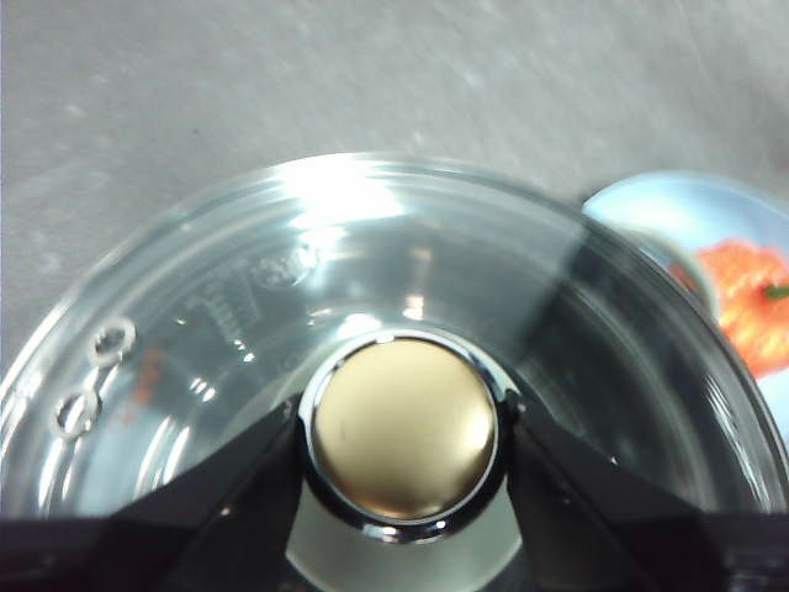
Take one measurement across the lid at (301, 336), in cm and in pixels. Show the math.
Physical span ≈ 23.0 cm
Endpoints: (34, 336), (721, 338)
Span in pixels = √((721 − 34)² + (338 − 336)²) = 687 px
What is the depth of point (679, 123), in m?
0.432
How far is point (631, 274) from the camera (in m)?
0.210
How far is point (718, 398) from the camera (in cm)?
19.1
